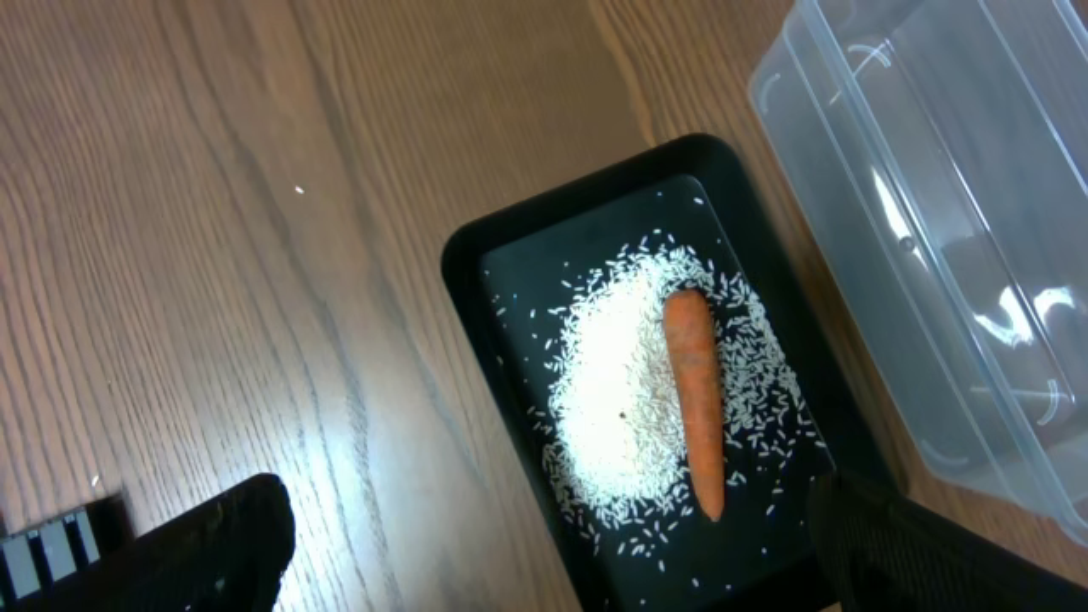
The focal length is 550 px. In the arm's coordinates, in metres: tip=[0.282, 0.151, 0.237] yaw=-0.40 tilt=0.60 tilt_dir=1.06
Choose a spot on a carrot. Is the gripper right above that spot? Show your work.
Carrot: at (689, 323)
Going straight down, the gripper lands at: (516, 419)
Error right in the image ≈ 0.101 m
Error up in the image ≈ 0.057 m
Image right, in the arm's axes = (cos(yaw), sin(yaw)) = (cos(-0.40), sin(-0.40)) = (0.921, -0.389)
Image up, in the arm's axes = (-sin(yaw), cos(yaw)) = (0.389, 0.921)
Move = error right × image right + error up × image up = 0.101 × (0.921, -0.389) + 0.057 × (0.389, 0.921) = (0.115, 0.013) m
Goal = tip + move = (0.282, 0.151) + (0.115, 0.013) = (0.397, 0.164) m
Length of the move = √(0.115² + 0.013²) = 0.116 m
Lined up (within 0.02 m)? 0.116 ≥ 0.02, so no
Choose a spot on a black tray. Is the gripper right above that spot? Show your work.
Black tray: at (522, 249)
Going straight down, the gripper lands at: (516, 419)
Error right in the image ≈ 0.003 m
Error up in the image ≈ 0.106 m
Image right, in the arm's axes = (cos(yaw), sin(yaw)) = (cos(-0.40), sin(-0.40)) = (0.921, -0.389)
Image up, in the arm's axes = (-sin(yaw), cos(yaw)) = (0.389, 0.921)
Move = error right × image right + error up × image up = 0.003 × (0.921, -0.389) + 0.106 × (0.389, 0.921) = (0.044, 0.096) m
Goal = tip + move = (0.282, 0.151) + (0.044, 0.096) = (0.326, 0.247) m
Length of the move = √(0.044² + 0.096²) = 0.106 m
Lined up (within 0.02 m)? 0.106 ≥ 0.02, so no
